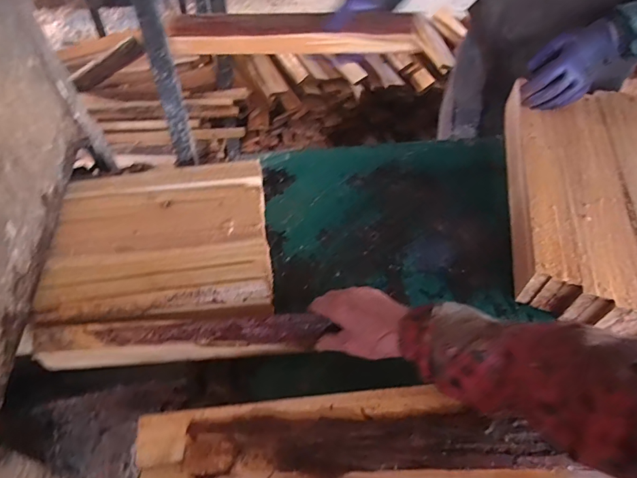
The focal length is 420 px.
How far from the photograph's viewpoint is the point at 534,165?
0.706 m

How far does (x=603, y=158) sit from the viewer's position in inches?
27.72

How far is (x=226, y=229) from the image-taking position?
56.0cm

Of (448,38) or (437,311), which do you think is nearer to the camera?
(437,311)

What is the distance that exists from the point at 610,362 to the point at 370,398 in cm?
22.5

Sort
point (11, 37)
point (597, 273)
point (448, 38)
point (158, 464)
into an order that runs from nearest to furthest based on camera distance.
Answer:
1. point (158, 464)
2. point (11, 37)
3. point (597, 273)
4. point (448, 38)

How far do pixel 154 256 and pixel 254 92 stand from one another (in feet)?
3.651

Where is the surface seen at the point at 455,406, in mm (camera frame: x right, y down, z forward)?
(143, 174, 441)

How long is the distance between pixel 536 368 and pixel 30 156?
57.3cm

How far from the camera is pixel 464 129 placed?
1067mm

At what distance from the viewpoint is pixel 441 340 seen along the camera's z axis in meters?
0.416

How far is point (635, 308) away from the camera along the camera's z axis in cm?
53.5

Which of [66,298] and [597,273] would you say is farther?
[597,273]

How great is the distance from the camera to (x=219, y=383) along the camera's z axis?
549 millimetres

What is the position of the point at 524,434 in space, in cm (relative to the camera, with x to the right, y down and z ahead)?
(20.8, 19.7, 42.6)

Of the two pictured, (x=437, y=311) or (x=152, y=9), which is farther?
(x=152, y=9)

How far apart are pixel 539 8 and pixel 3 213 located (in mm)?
897

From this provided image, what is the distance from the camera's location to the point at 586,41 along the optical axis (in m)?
0.705

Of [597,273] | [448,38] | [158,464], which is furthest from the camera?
[448,38]

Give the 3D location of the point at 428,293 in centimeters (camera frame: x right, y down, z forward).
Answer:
(16.4, 8.2, 62.8)

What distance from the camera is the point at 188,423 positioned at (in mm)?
438

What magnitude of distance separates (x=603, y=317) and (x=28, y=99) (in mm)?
767

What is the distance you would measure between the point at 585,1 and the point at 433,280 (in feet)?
1.774
